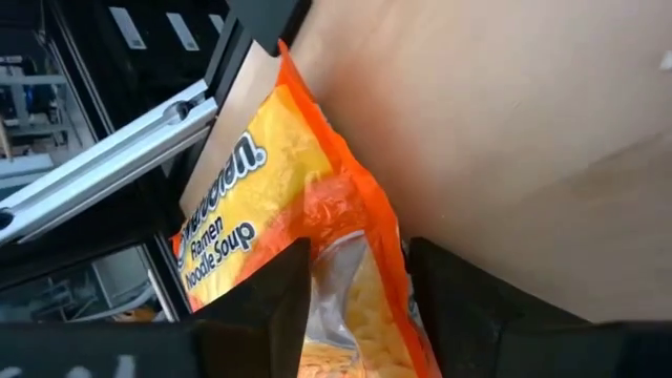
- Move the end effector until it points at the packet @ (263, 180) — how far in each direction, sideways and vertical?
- Left: 3.4 centimetres; up: 2.0 centimetres
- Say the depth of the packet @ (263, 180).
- 11.3 centimetres
